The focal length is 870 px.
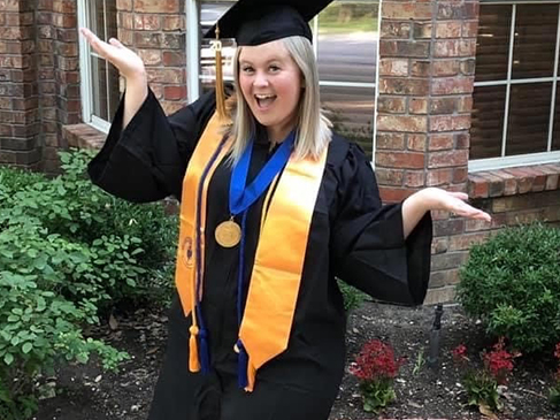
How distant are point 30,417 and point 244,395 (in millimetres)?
1333

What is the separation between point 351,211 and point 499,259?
1.90m

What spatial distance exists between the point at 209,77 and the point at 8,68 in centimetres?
191

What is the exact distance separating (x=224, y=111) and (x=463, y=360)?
80.6 inches

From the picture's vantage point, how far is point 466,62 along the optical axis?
4533mm

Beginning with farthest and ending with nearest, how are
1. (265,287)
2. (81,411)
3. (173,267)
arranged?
(173,267)
(81,411)
(265,287)

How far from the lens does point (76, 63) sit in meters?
6.24

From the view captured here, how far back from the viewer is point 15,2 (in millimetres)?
6098

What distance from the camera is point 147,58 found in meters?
5.06

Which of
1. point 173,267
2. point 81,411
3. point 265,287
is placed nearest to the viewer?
point 265,287

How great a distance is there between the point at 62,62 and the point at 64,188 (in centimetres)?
217

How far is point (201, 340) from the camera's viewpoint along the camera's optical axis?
2428 millimetres

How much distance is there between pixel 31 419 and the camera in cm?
345

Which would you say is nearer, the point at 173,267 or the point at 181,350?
the point at 181,350

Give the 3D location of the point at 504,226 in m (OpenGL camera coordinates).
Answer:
(1.29, -0.09, -5.00)

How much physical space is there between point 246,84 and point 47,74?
446cm

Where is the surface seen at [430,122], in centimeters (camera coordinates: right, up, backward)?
(79, 45, -454)

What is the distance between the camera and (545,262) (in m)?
3.98

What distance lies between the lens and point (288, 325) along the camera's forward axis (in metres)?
2.30

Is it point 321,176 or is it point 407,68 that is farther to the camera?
point 407,68

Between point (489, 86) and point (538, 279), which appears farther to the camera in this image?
point (489, 86)

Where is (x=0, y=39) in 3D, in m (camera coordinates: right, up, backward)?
(-1.98, 1.21, -6.21)

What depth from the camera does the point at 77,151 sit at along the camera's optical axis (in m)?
4.83
